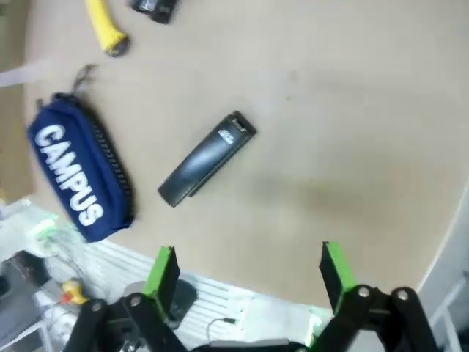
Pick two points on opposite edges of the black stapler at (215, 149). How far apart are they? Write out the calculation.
True size ≈ 11.9 cm
Edge pixels: (164, 200), (246, 119)
Size in pixels = √((246 - 164)² + (200 - 119)²) = 115 px
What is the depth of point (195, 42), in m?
0.261
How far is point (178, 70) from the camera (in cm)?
27.8
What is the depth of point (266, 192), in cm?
29.1
